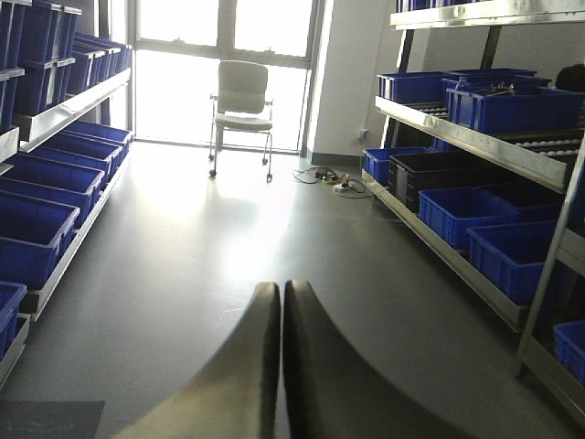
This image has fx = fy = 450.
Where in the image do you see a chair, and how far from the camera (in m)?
(241, 101), 3.88 metres
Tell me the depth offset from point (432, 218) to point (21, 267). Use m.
-0.90 metres
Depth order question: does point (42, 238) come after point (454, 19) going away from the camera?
No
